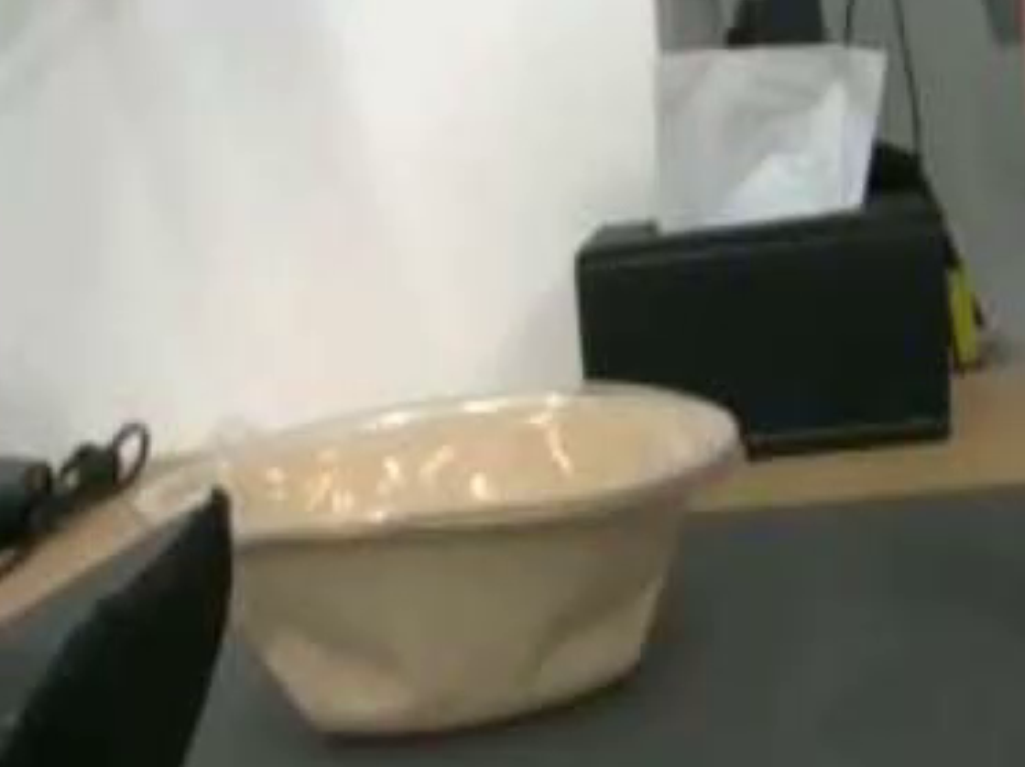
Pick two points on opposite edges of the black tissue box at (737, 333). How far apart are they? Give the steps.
Actual size ~ 19.6 cm
Opposite edges: (584, 349), (945, 313)
Size in pixels = sqrt((945 - 584)**2 + (349 - 313)**2) = 363 px
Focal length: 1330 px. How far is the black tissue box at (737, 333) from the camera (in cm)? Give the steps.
Depth = focal length * actual size / size in pixels = 1330 * 19.6 / 363 = 71.8 cm
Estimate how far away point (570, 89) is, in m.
0.861
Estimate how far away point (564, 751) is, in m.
0.444
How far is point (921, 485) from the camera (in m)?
0.646
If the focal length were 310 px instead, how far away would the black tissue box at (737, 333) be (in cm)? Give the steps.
Depth = focal length * actual size / size in pixels = 310 * 19.6 / 363 = 16.7 cm
